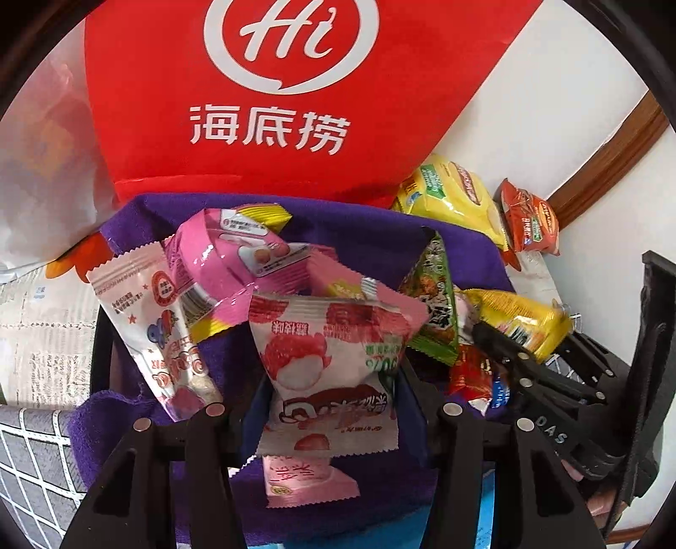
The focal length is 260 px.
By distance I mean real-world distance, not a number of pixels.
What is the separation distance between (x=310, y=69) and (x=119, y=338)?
0.18 metres

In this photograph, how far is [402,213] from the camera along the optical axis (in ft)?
0.68

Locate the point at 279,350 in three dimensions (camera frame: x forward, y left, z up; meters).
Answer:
(0.084, 0.018, -0.019)

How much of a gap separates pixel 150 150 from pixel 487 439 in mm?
214

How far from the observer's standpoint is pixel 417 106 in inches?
4.70

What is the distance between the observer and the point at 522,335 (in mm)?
158

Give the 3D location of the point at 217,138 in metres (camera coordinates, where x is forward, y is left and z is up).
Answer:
(0.123, 0.068, 0.092)

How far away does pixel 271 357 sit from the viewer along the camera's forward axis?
0.275 ft

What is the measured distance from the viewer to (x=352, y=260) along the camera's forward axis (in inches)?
7.88

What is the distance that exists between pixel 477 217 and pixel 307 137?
0.21m

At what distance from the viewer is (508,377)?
12.3 centimetres

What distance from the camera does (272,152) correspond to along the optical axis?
142 millimetres

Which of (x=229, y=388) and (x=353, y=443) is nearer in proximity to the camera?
(x=353, y=443)

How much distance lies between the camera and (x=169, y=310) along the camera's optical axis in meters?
0.09

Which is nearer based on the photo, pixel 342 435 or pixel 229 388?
pixel 342 435

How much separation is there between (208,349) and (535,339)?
0.23m

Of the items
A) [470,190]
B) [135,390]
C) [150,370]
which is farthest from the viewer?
[470,190]

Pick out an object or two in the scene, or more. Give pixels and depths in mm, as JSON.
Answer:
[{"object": "pink-and-white lychee packet", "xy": [334, 363], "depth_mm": 86}, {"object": "purple cloth", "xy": [359, 241], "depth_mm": 205}]
